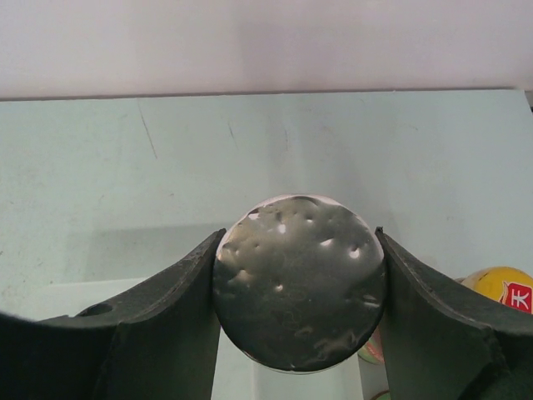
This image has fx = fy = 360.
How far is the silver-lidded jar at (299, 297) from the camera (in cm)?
11.2
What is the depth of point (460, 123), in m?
0.40
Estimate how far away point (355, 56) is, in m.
0.36
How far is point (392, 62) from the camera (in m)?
0.37
